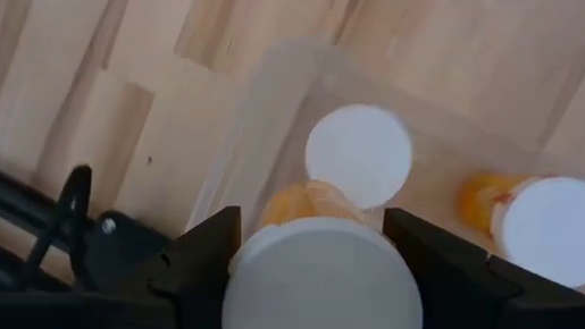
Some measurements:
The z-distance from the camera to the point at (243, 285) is 8 centimeters.
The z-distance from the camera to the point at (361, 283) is 8 centimeters.
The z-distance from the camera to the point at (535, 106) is 21 centimeters.
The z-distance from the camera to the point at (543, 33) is 21 centimeters.
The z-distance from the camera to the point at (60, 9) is 25 centimeters.
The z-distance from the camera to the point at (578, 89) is 21 centimeters.
